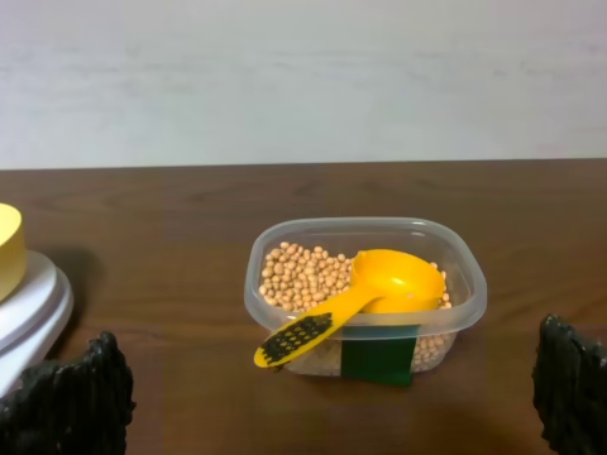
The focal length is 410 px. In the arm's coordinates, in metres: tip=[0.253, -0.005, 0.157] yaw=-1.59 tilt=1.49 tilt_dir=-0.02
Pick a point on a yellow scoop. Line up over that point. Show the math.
Yellow scoop: at (396, 283)
Going straight down, the gripper lands: below the image
Error right in the image ≈ 0.049 m
Error up in the image ≈ 0.151 m
Image right, in the arm's axes = (cos(yaw), sin(yaw)) = (cos(-1.59), sin(-1.59)) = (-0.019, -1.000)
Image up, in the arm's axes = (-sin(yaw), cos(yaw)) = (1.000, -0.019)
Move = error right × image right + error up × image up = 0.049 × (-0.019, -1.000) + 0.151 × (1.000, -0.019) = (0.150, -0.052) m
Goal = tip + move = (0.253, -0.005) + (0.150, -0.052) = (0.403, -0.057) m
Distance to move = √(0.150² + (-0.052)²) = 0.159 m
Lined up before the move (within 0.02 m)? 0.159 ≥ 0.02, so no
